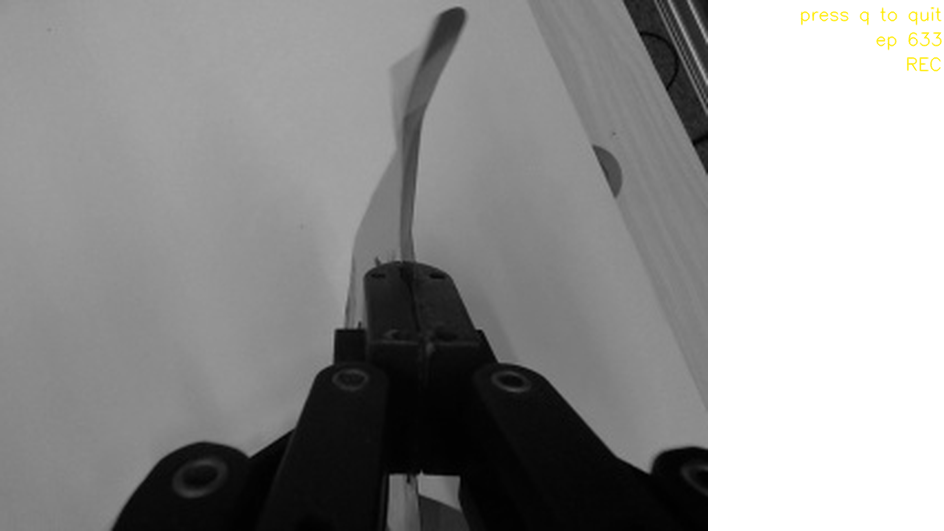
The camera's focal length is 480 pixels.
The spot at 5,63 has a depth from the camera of 13 inches.
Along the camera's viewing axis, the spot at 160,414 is 13 inches out.
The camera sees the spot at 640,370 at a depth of 13 inches.
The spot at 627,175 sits 14 inches from the camera.
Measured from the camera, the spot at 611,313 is 13 inches away.
